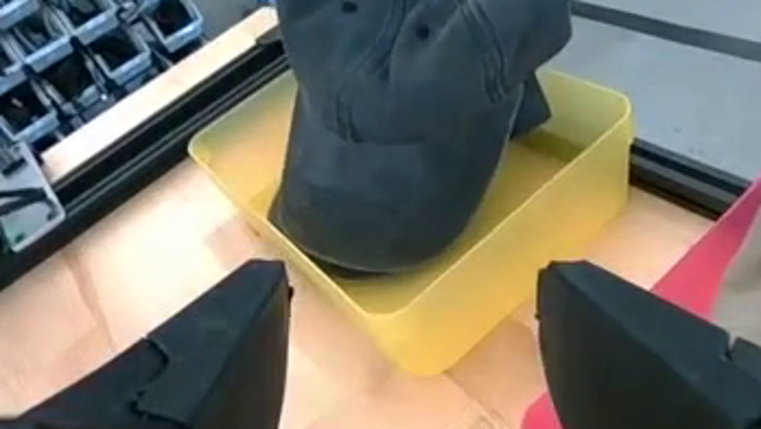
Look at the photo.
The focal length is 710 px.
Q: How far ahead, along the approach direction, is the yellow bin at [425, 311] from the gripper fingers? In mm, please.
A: Approx. 195 mm
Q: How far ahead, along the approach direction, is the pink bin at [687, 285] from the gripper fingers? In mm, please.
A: Approx. 166 mm
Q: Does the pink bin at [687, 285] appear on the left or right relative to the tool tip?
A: Right
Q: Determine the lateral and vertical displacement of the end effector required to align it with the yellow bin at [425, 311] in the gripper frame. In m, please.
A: 0.026 m to the right, 0.134 m down
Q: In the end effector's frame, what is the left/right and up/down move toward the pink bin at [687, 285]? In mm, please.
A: 134 mm to the right, 102 mm down
